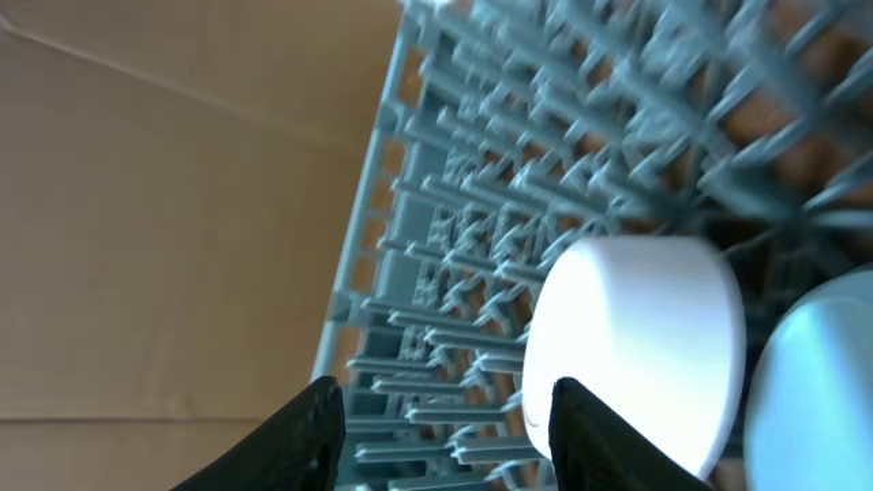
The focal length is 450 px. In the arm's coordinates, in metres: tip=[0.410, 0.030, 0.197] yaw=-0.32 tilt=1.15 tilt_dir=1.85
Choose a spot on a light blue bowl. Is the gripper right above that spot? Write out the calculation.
Light blue bowl: at (819, 368)
Where the gripper would land: (653, 414)
Gap right in the picture: about 0.047 m
Gap up in the picture: about 0.012 m
Picture right, in the arm's axes = (cos(yaw), sin(yaw)) = (cos(-0.32), sin(-0.32)) = (0.949, -0.315)
Picture up, in the arm's axes = (-sin(yaw), cos(yaw)) = (0.315, 0.949)
Move = gap right * picture right + gap up * picture up = 0.047 * (0.949, -0.315) + 0.012 * (0.315, 0.949) = (0.048, -0.003) m
Goal = tip + move = (0.410, 0.030) + (0.048, -0.003) = (0.458, 0.027) m
Length of the move = sqrt(0.048^2 + (-0.003)^2) = 0.048 m
Lined up (within 0.02 m)? 0.048 >= 0.02, so no
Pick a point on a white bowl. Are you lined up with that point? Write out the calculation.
White bowl: at (634, 334)
Where the gripper would land: (653, 414)
Gap right in the picture: about 0.002 m
Gap up in the picture: about 0.027 m
Picture right, in the arm's axes = (cos(yaw), sin(yaw)) = (cos(-0.32), sin(-0.32)) = (0.949, -0.315)
Picture up, in the arm's axes = (-sin(yaw), cos(yaw)) = (0.315, 0.949)
Move = gap right * picture right + gap up * picture up = 0.002 * (0.949, -0.315) + 0.027 * (0.315, 0.949) = (0.010, 0.025) m
Goal = tip + move = (0.410, 0.030) + (0.010, 0.025) = (0.420, 0.055) m
Length of the move = sqrt(0.010^2 + 0.025^2) = 0.027 m
Lined up (within 0.02 m)? 0.027 >= 0.02, so no
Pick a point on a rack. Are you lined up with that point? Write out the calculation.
Rack: at (547, 162)
Where the gripper would land: (653, 414)
Gap right in the picture: about -0.098 m
Gap up in the picture: about 0.192 m
Picture right, in the arm's axes = (cos(yaw), sin(yaw)) = (cos(-0.32), sin(-0.32)) = (0.949, -0.315)
Picture up, in the arm's axes = (-sin(yaw), cos(yaw)) = (0.315, 0.949)
Move = gap right * picture right + gap up * picture up = -0.098 * (0.949, -0.315) + 0.192 * (0.315, 0.949) = (-0.033, 0.213) m
Goal = tip + move = (0.410, 0.030) + (-0.033, 0.213) = (0.377, 0.243) m
Length of the move = sqrt((-0.033)^2 + 0.213^2) = 0.216 m
Lined up (within 0.02 m)? 0.216 >= 0.02, so no
